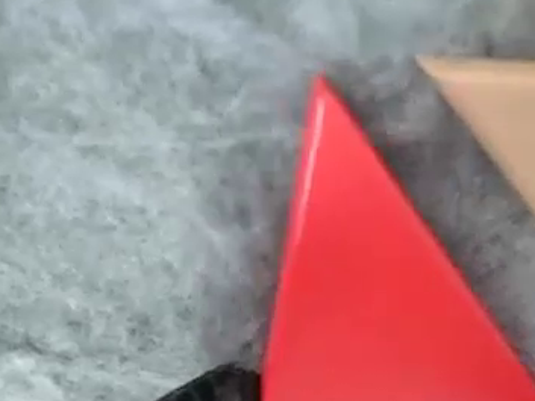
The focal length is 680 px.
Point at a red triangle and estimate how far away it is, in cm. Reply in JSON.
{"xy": [400, 392], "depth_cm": 11.0}
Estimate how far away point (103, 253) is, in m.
0.106
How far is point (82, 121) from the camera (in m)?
0.097
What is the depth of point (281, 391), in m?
0.111
